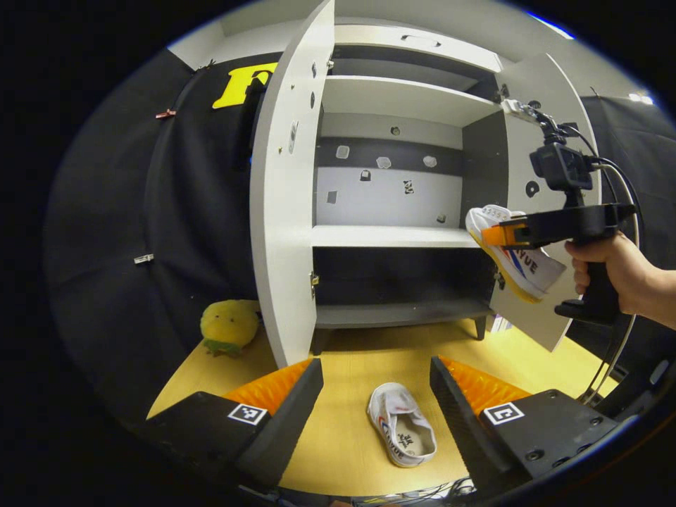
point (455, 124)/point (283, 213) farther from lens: Point (455, 124)
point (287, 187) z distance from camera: 25.8 cm
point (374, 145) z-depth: 64.1 cm
